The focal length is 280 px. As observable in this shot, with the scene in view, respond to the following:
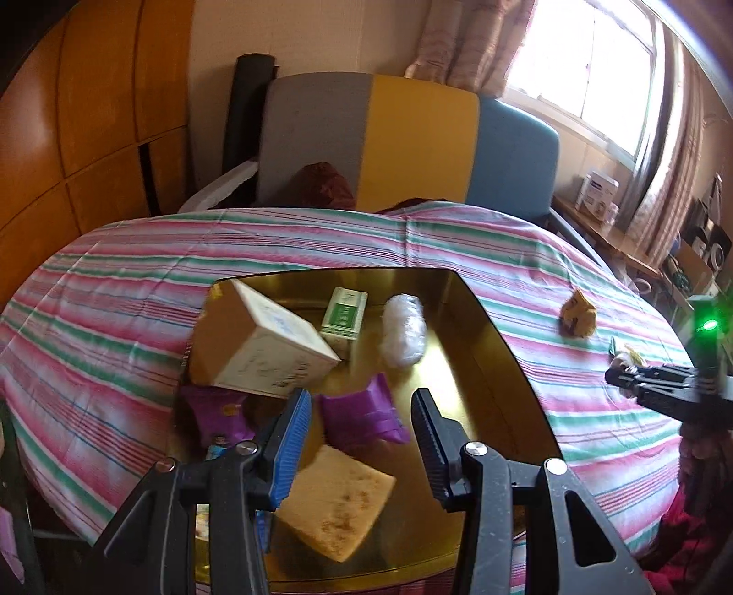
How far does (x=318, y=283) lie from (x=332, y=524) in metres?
0.23

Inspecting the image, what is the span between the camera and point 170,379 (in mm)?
235

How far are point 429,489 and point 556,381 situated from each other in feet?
0.71

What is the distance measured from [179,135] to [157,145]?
18.5cm

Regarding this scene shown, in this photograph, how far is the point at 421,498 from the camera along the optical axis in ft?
0.60

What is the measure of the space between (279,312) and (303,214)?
343 millimetres

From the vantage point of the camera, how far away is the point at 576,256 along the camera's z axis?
48.9 cm

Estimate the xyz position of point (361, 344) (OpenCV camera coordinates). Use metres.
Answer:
(0.001, 0.026, 0.290)

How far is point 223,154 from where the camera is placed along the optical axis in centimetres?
91.3

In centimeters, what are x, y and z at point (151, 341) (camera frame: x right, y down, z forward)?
(-24.3, 2.5, 26.3)

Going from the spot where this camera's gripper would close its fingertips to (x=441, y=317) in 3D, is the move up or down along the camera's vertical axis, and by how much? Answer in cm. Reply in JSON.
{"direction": "up", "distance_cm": 3.7}

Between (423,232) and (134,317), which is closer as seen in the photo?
(134,317)

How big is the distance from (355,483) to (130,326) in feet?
1.07

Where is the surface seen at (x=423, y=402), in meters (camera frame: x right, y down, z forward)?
(0.025, 0.032, 0.106)

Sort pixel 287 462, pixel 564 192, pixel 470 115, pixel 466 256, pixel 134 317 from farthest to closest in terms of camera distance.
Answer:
pixel 564 192 → pixel 470 115 → pixel 466 256 → pixel 134 317 → pixel 287 462

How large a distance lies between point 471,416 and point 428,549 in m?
0.13

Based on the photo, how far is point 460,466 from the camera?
0.234 ft

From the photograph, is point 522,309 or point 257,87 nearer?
point 522,309

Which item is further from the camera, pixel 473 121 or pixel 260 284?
pixel 473 121

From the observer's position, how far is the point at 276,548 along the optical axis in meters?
0.14

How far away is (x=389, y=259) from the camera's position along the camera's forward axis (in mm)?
411

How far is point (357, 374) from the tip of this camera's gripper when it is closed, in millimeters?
134

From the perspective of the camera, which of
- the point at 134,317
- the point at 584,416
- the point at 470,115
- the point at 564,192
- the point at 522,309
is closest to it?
the point at 584,416

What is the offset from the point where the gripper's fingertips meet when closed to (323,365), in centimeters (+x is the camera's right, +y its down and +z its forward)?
(-2.9, 0.1, 8.6)

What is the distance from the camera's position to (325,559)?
144 millimetres

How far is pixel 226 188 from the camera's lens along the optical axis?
692 millimetres

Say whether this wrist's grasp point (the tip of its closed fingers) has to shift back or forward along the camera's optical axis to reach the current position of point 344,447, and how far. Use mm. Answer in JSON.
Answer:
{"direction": "forward", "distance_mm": 57}
